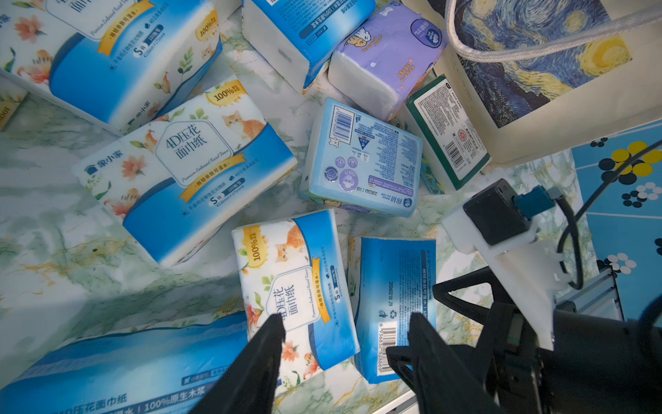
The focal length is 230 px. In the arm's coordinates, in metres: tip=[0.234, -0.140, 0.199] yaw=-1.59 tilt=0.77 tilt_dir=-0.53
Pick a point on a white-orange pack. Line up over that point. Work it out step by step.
White-orange pack: at (294, 286)
Spot straight below the gripper: (283, 281)
Gap right in the picture ≈ 0.009 m
Gap up in the picture ≈ -0.004 m
Picture right, in the arm's axes = (cos(yaw), sin(yaw)) = (cos(-1.59), sin(-1.59)) = (-0.019, -1.000)
Picture up, in the arm's axes = (-sin(yaw), cos(yaw)) = (1.000, -0.019)
Move = gap right * picture right + gap up * picture up = 0.009 * (-0.019, -1.000) + (-0.004) * (1.000, -0.019) = (-0.004, -0.009) m
Goal = tip + move = (0.234, -0.140) + (-0.004, -0.009) = (0.230, -0.149) m
Length of the move = sqrt((-0.004)^2 + (-0.009)^2) = 0.010 m
Lined up to begin with (within 0.02 m)? 0.010 < 0.02, so yes
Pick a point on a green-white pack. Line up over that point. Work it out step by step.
Green-white pack: at (448, 132)
Spot straight below the gripper: (283, 281)
Gap right in the picture ≈ 0.220 m
Gap up in the picture ≈ 0.169 m
Picture right, in the arm's axes = (cos(yaw), sin(yaw)) = (cos(-1.59), sin(-1.59)) = (-0.019, -1.000)
Picture up, in the arm's axes = (-sin(yaw), cos(yaw)) = (1.000, -0.019)
Move = gap right * picture right + gap up * picture up = 0.220 * (-0.019, -1.000) + 0.169 * (1.000, -0.019) = (0.165, -0.223) m
Goal = tip + move = (0.234, -0.140) + (0.165, -0.223) = (0.399, -0.363) m
Length of the move = sqrt(0.165^2 + (-0.223)^2) = 0.277 m
Lined up to begin with (within 0.02 m)? 0.277 >= 0.02, so no
